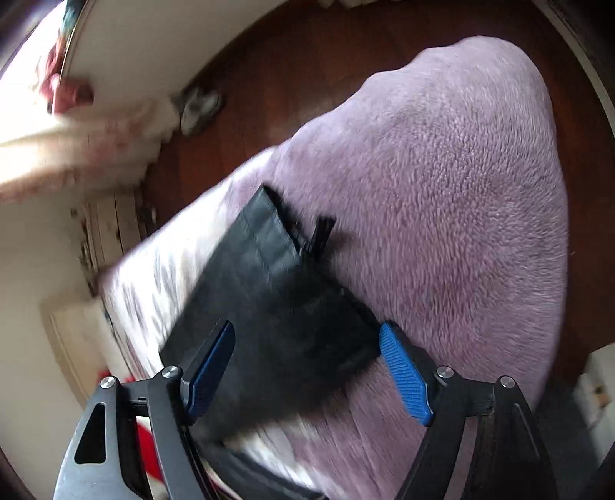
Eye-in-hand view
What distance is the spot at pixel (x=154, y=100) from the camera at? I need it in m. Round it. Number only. 0.74
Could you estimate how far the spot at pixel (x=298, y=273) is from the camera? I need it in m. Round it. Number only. 0.11
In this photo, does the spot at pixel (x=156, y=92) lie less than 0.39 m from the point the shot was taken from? no
